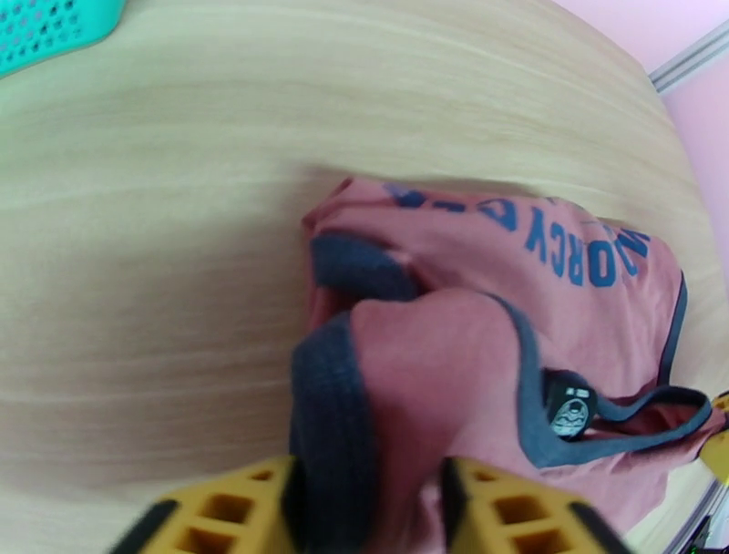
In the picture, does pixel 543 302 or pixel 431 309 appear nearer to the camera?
pixel 431 309

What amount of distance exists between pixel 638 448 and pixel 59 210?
0.347 m

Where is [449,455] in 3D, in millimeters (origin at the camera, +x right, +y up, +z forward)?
(20, -42, 87)

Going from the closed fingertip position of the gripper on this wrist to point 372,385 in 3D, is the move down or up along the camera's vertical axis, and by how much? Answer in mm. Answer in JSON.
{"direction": "up", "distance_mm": 25}

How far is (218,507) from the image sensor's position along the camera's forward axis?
6.8cm

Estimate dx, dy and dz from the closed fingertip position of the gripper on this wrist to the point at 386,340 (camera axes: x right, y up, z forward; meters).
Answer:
(0.002, 0.035, 0.003)

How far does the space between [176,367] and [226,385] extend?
21mm

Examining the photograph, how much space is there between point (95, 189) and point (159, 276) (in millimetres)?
54

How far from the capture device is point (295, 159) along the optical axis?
16.9 cm

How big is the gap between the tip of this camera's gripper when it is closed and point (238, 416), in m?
0.070

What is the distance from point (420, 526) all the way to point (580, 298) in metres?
0.147

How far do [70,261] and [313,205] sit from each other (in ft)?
0.371

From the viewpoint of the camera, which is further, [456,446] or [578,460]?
[578,460]

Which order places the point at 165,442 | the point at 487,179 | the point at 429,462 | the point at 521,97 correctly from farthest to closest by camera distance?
1. the point at 521,97
2. the point at 487,179
3. the point at 165,442
4. the point at 429,462

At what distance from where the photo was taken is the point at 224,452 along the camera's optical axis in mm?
130

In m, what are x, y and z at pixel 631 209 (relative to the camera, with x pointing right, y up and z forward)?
(0.235, 0.069, 0.275)

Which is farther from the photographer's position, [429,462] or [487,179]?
[487,179]

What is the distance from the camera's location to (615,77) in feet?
1.186

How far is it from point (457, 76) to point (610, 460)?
0.878 ft

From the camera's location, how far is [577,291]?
6.93 inches

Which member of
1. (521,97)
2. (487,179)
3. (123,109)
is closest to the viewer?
(123,109)

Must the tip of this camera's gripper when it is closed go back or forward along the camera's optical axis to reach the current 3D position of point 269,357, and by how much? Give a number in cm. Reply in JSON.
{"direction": "forward", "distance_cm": 5.5}

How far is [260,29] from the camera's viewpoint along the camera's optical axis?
181mm

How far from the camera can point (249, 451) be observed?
0.134 metres

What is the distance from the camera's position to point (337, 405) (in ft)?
0.271

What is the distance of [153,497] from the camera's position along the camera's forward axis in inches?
4.49

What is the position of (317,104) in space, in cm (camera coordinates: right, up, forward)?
(-2.6, 9.3, 18.1)
